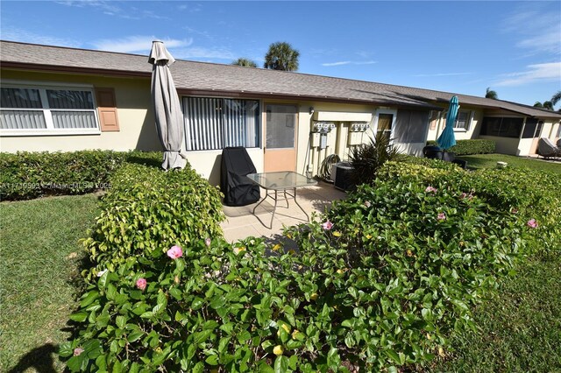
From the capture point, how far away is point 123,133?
262 inches

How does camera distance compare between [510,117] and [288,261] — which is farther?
[510,117]

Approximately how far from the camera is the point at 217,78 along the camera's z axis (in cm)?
810

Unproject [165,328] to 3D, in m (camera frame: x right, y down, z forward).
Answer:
(-0.75, 0.93, 1.62)

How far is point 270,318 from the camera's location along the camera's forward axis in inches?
60.2

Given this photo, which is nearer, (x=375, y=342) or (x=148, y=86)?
(x=375, y=342)

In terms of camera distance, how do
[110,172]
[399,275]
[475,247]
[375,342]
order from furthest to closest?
[110,172]
[475,247]
[399,275]
[375,342]

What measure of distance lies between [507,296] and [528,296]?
249mm

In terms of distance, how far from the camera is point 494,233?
2.51m

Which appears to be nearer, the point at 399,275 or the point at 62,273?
the point at 399,275

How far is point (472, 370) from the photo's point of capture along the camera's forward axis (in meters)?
2.15

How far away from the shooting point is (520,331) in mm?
2590

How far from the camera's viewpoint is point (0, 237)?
4.06m

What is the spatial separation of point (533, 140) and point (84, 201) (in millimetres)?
25636

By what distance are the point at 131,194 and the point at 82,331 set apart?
1924 mm

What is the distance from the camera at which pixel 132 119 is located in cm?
664

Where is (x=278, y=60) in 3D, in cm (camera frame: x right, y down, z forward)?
(-29, -1639, 3250)

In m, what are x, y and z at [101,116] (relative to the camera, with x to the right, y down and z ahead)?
(-4.56, -1.79, 6.34)

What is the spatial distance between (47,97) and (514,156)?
23788 millimetres

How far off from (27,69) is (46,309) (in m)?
5.43

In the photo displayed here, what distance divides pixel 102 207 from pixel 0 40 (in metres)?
8.77

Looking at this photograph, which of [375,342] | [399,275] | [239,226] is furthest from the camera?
[239,226]

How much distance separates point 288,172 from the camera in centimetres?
625
